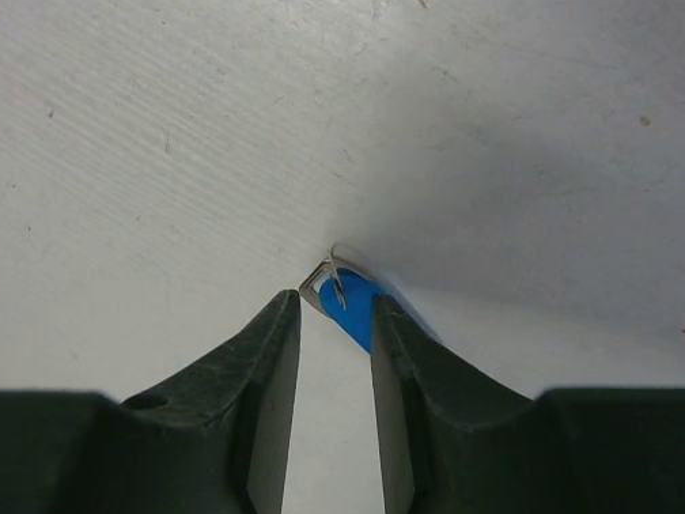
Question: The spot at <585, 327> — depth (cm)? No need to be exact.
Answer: It's roughly 15 cm from the lens.

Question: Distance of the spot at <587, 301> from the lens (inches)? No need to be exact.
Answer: 6 in or so.

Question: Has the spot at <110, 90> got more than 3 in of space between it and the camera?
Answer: Yes.

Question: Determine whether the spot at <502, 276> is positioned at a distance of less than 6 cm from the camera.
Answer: No.

